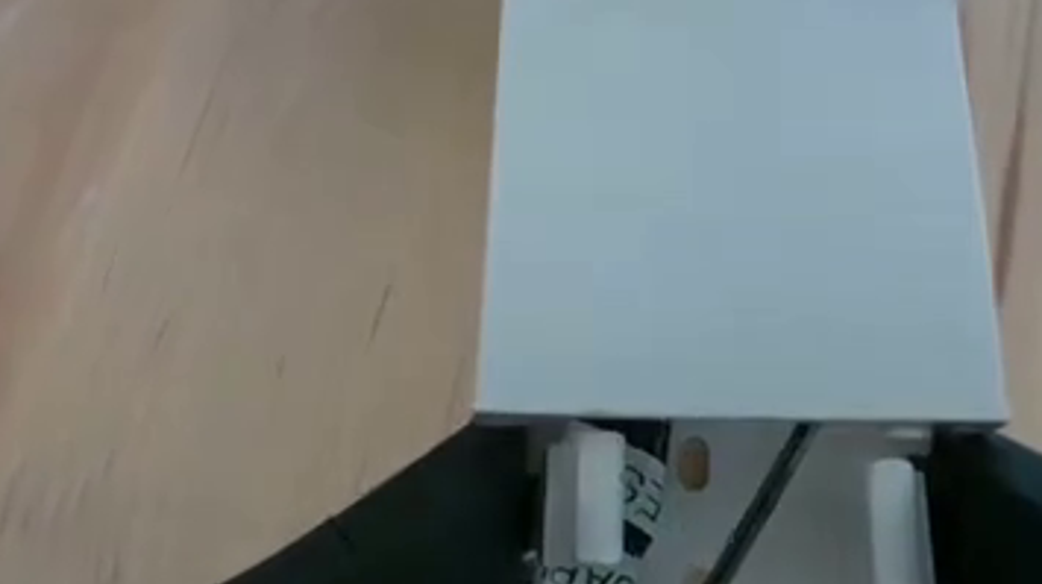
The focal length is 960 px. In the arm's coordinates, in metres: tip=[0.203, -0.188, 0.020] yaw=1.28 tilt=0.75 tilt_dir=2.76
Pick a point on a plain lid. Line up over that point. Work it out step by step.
Plain lid: pixel (723, 127)
Spot straight below the gripper: (689, 448)
Error right in the picture ≈ 0.001 m
Error up in the picture ≈ 0.028 m
Picture right, in the arm's axes = (cos(yaw), sin(yaw)) = (cos(1.28), sin(1.28)) = (0.287, 0.958)
Picture up, in the arm's axes = (-sin(yaw), cos(yaw)) = (-0.958, 0.287)
Move = error right · picture right + error up · picture up = 0.001 · (0.287, 0.958) + 0.028 · (-0.958, 0.287) = (-0.027, 0.009) m
Target = tip + move = (0.203, -0.188) + (-0.027, 0.009) = (0.176, -0.179) m
Length of the move = √((-0.027)² + 0.009²) = 0.028 m
Already lined up (within 0.02 m)? 0.028 ≥ 0.02, so no
